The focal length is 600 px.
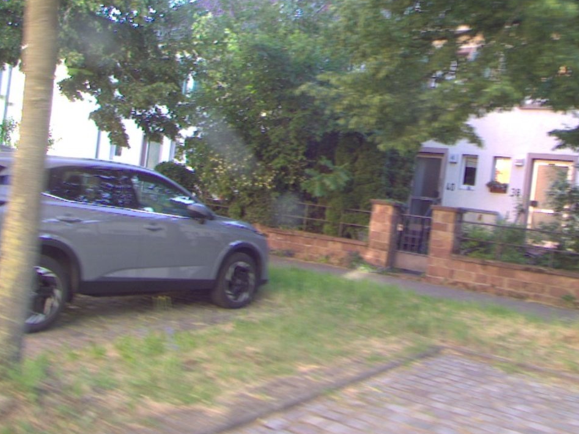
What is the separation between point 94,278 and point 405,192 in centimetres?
899

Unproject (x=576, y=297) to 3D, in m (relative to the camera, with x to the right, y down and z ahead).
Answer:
(5.19, 1.41, 10.40)

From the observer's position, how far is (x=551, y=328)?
25.8 feet

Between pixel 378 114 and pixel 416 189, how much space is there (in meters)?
9.34

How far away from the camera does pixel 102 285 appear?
6.25 m

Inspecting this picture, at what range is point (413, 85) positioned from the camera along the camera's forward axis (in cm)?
852

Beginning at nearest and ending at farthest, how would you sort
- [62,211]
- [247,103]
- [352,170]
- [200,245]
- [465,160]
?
1. [62,211]
2. [200,245]
3. [352,170]
4. [247,103]
5. [465,160]

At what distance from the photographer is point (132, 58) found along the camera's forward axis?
15940 millimetres

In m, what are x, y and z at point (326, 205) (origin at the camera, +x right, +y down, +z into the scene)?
(0.93, -0.28, 14.80)

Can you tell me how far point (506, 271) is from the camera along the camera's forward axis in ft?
36.8

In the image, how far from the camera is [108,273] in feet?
20.7

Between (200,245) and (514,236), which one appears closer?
(200,245)

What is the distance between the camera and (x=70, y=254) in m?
5.96

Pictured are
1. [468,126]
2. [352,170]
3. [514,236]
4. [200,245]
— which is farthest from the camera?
[352,170]

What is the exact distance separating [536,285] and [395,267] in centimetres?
313

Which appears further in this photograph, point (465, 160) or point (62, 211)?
point (465, 160)

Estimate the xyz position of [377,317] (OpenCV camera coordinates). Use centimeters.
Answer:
(111, 121, 747)

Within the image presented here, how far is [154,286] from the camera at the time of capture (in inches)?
265

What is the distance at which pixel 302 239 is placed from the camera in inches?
562

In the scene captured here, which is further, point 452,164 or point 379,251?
point 452,164

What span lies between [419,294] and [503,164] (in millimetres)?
7460

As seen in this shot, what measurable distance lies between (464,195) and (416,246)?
186 cm

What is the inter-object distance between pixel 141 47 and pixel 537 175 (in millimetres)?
10333
